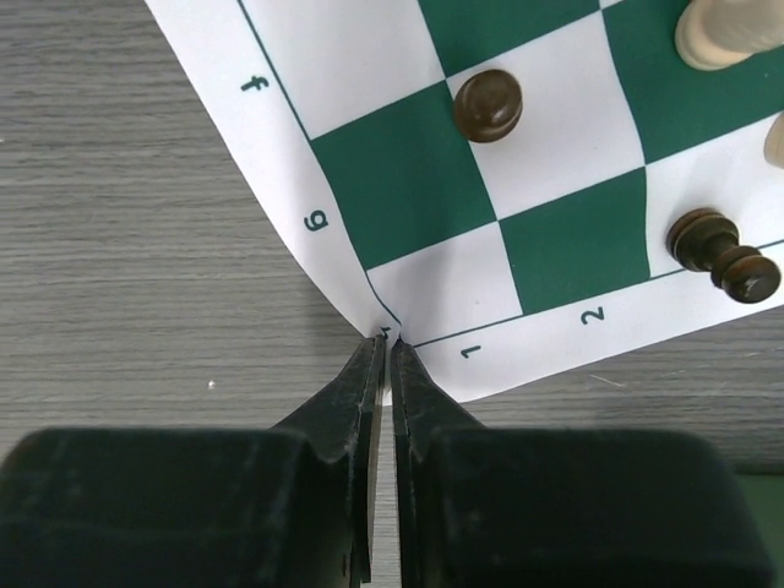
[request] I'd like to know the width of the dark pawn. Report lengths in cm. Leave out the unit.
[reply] 1.6
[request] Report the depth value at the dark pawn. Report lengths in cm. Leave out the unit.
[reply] 11.3
